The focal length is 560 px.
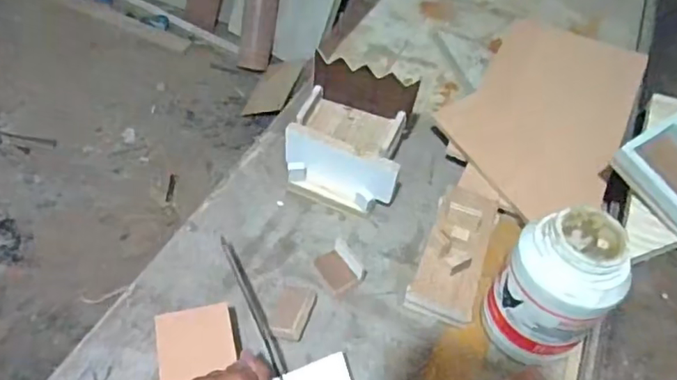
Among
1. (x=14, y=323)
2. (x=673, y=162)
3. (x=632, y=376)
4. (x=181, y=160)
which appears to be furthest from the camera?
(x=181, y=160)

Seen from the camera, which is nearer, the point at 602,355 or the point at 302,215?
the point at 602,355

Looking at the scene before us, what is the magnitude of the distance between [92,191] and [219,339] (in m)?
1.42

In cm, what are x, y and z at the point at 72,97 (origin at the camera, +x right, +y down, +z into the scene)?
(-96.7, -33.5, 202.3)

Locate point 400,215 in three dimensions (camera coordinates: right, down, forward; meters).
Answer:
(0.074, 0.030, 0.668)

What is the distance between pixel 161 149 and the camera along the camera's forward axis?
6.230ft

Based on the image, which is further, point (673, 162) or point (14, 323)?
point (14, 323)

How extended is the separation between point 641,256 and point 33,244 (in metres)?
1.58

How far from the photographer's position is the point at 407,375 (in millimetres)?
537

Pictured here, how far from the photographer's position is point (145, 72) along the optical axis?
2.17 meters

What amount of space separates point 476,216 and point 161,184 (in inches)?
55.27

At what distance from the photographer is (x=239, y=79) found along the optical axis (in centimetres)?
223.0

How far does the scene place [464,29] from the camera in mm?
988

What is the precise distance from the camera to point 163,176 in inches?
71.75

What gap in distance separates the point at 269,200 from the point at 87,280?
1158 millimetres

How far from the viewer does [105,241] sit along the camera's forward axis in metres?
1.67

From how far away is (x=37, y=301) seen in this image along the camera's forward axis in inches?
60.07

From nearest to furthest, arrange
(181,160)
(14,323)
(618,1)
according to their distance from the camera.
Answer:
(618,1), (14,323), (181,160)

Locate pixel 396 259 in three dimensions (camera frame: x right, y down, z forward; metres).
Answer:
(0.065, 0.077, 0.622)

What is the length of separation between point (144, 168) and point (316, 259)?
138.5 cm

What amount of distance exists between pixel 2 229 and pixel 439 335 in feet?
4.96

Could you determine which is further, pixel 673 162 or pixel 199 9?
pixel 199 9

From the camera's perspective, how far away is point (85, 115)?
1962 mm
